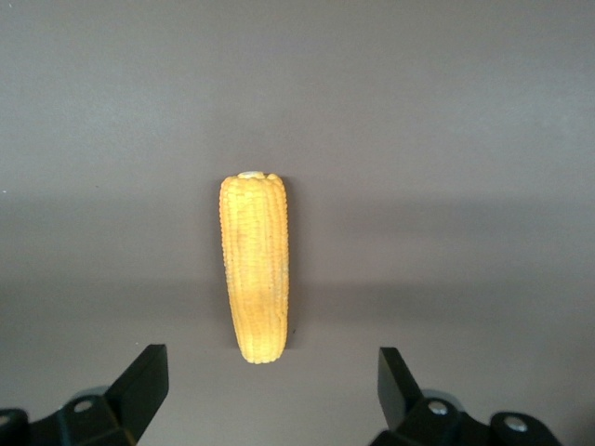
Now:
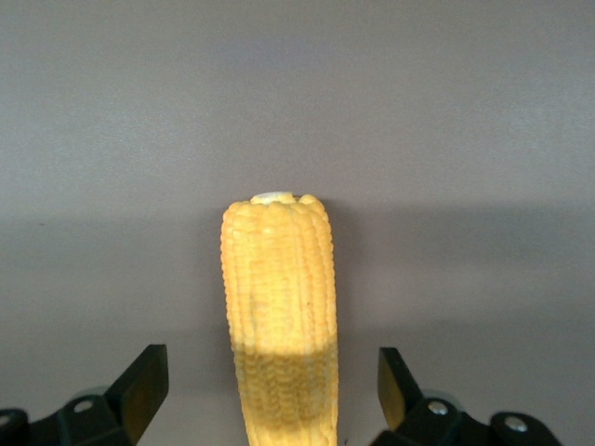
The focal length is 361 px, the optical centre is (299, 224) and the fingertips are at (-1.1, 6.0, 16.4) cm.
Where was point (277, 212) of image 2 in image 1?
[254, 184]
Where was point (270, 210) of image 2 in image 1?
[249, 182]
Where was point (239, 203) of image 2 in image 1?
[231, 177]
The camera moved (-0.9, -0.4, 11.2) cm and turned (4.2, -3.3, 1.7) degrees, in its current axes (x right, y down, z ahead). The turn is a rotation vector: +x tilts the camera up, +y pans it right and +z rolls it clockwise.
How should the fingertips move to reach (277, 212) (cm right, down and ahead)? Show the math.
In image 1: (254, 184)
Lens distortion: small
With the camera's turn undone = (254, 184) rotated by (-4.2, 3.3, -1.7) degrees = (274, 212)
Shift in x = 274 − 277 = -3 px, too small to triangulate
Depth ≈ 15.2 cm
Right of the camera = (x − centre x) × depth ÷ focal length = (277 − 299) × 15.2 ÷ 361 = -0.9 cm
Down from the camera = (y − centre y) × depth ÷ focal length = (212 − 224) × 15.2 ÷ 361 = -0.5 cm
From the fingertips = (right, down, depth) − fingertips = (-0.9, -0.5, 15.2) − (-1.1, 6.0, 16.4) = (0.2, -6.5, -1.2) cm
Would closing now pinch that exact spot? no
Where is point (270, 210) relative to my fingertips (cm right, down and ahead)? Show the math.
In image 1: (249, 182)
Lens distortion: small
With the camera's turn undone = (249, 182) rotated by (-4.2, 3.3, -1.7) degrees = (269, 210)
Shift in x = 269 − 270 = -1 px, too small to triangulate
Depth ≈ 15.2 cm
Right of the camera = (x − centre x) × depth ÷ focal length = (270 − 299) × 15.2 ÷ 361 = -1.2 cm
Down from the camera = (y − centre y) × depth ÷ focal length = (210 − 224) × 15.2 ÷ 361 = -0.6 cm
From the fingertips = (right, down, depth) − fingertips = (-1.2, -0.6, 15.2) − (-1.1, 6.0, 16.4) = (-0.1, -6.6, -1.2) cm
Would closing now pinch that exact spot? no
